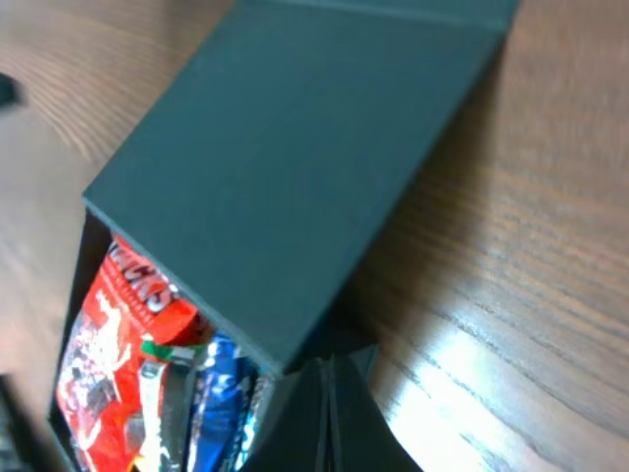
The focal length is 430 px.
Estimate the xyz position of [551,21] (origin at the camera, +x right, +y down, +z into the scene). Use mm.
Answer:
(103, -94, 181)

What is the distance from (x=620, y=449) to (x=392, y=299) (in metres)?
0.114

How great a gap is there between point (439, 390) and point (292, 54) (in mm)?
206

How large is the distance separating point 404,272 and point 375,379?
64 millimetres

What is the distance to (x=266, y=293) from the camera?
0.190 meters

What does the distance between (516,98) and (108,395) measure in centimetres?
27.6

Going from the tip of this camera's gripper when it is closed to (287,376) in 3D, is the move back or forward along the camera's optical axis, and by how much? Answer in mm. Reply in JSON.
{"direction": "forward", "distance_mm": 90}

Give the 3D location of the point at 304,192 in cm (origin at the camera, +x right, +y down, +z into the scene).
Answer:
(-0.5, -2.1, 20.8)

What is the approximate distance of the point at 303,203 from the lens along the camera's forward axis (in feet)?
0.672

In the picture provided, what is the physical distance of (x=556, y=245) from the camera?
18.0 centimetres

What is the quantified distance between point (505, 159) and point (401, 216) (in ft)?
0.193

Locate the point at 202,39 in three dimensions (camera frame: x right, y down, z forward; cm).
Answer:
(-8.9, -15.7, 34.0)

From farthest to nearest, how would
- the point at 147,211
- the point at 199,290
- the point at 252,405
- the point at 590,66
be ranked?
the point at 147,211 → the point at 252,405 → the point at 199,290 → the point at 590,66

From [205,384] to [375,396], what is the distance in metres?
0.093

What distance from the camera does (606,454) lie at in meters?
0.168

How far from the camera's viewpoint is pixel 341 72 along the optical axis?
23.1cm

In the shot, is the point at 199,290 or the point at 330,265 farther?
the point at 199,290

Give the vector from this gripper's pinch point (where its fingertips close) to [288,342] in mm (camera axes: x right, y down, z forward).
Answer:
(-12, 9, 79)

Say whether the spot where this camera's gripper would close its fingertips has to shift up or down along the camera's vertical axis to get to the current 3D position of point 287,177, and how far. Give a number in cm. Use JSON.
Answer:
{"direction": "up", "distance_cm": 6.4}

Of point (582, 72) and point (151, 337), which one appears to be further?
point (151, 337)

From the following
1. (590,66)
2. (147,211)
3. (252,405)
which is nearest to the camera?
(590,66)

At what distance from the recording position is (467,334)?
0.204 m

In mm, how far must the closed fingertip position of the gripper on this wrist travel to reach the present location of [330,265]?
90

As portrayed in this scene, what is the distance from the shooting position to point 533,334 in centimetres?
18.6

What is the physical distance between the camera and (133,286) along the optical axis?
0.260 metres

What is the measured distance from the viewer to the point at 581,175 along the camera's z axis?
6.86 inches

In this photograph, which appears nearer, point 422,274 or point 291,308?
point 291,308
